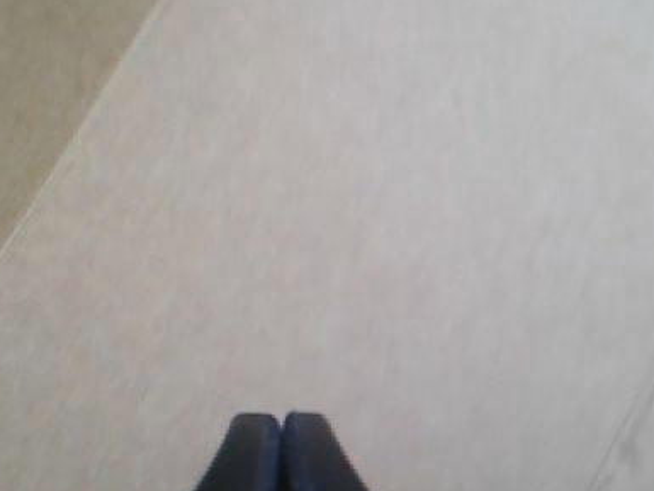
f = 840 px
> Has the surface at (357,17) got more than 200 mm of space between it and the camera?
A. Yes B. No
A. Yes
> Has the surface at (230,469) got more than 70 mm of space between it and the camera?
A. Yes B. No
A. Yes
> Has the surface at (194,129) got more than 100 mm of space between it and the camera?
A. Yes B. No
A. Yes
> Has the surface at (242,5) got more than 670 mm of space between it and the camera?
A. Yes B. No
B. No
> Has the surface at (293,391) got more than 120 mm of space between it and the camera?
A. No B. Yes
B. Yes
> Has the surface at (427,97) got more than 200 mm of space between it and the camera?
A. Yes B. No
A. Yes
